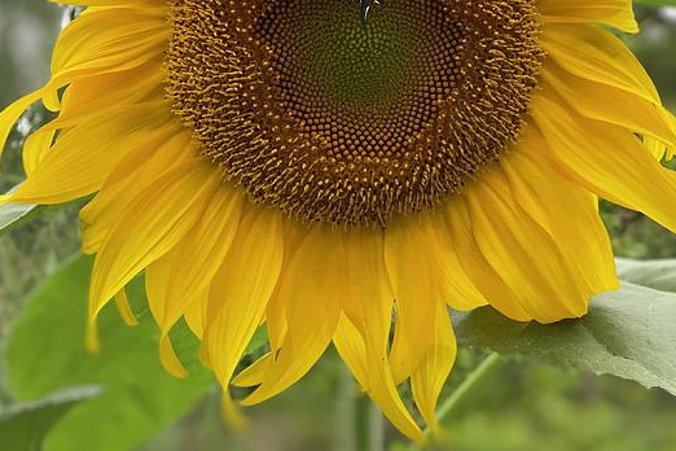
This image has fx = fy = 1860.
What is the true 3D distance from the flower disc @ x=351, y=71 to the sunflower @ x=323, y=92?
~13 millimetres.
